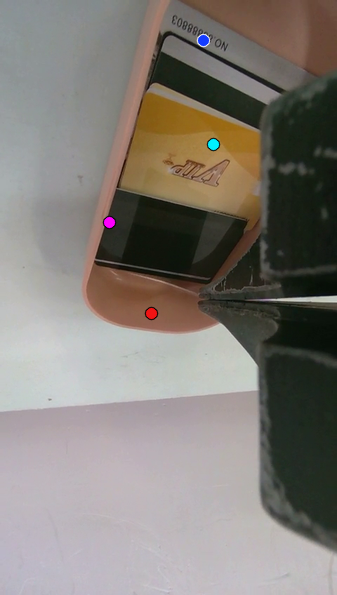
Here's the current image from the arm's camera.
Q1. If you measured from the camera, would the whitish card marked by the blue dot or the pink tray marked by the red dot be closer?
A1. The whitish card.

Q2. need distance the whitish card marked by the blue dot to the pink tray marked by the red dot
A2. 14 centimetres.

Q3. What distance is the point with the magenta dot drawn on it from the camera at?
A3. 17 centimetres.

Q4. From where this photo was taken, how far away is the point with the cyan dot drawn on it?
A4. 15 centimetres.

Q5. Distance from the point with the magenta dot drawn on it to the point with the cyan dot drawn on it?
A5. 7 centimetres.

